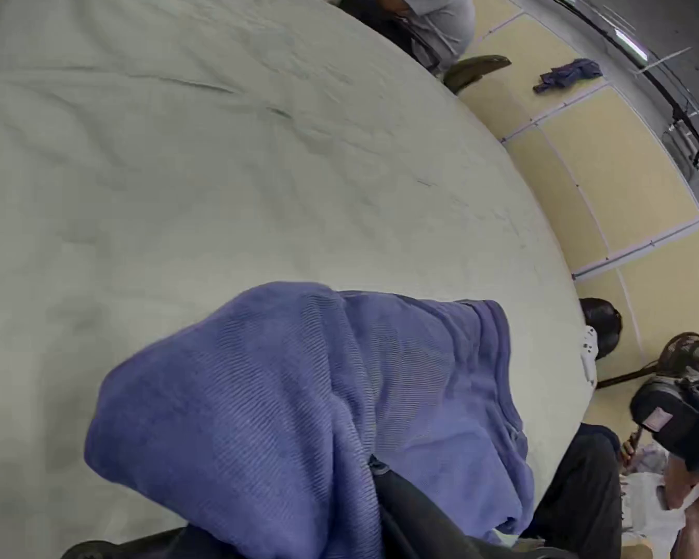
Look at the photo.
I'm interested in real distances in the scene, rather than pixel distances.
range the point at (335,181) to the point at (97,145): 16.1 cm
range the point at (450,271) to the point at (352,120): 18.1 cm
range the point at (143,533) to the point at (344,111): 35.2 cm
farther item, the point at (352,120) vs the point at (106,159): The point at (352,120)
